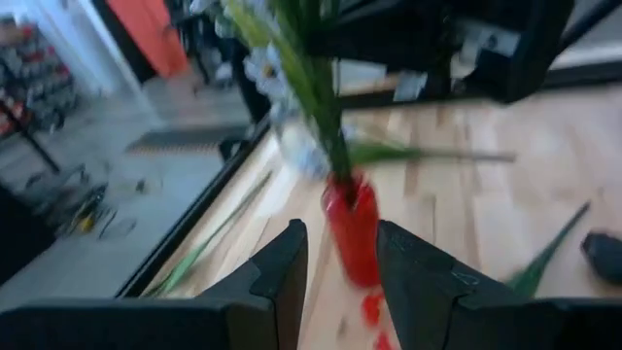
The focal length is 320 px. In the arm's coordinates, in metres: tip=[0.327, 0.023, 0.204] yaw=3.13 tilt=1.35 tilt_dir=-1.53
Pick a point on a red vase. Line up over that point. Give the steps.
Red vase: pixel (353, 220)
Where the gripper would land: below the image
Gap right in the image ≈ -0.002 m
Gap up in the image ≈ 0.131 m
Image right, in the arm's axes = (cos(yaw), sin(yaw)) = (cos(3.13), sin(3.13)) = (-1.000, 0.012)
Image up, in the arm's axes = (-sin(yaw), cos(yaw)) = (-0.012, -1.000)
Move = gap right * image right + gap up * image up = -0.002 * (-1.000, 0.012) + 0.131 * (-0.012, -1.000) = (0.000, -0.131) m
Goal = tip + move = (0.327, 0.023) + (0.000, -0.131) = (0.327, -0.108) m
Distance to move = sqrt(0.000^2 + (-0.131)^2) = 0.131 m
Already lined up (within 0.02 m)? 0.131 >= 0.02, so no
